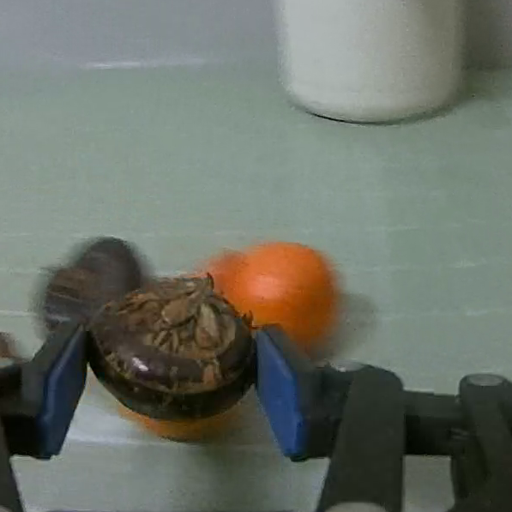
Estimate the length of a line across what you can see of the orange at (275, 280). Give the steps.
Physical size ≈ 4.1 cm
Edges: (243, 254), (333, 327)
Apparent size = √((333 - 243)² + (327 - 254)²) = 116 px
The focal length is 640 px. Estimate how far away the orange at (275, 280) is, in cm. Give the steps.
Depth = focal length · physical size / apparent size = 640 · 4.1 / 116 = 22.6 cm
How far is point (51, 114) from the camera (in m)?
0.52
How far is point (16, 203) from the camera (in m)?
0.38
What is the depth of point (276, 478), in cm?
18.0
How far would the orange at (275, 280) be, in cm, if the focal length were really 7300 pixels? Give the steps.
Depth = focal length · physical size / apparent size = 7300 · 4.1 / 116 = 258.0 cm
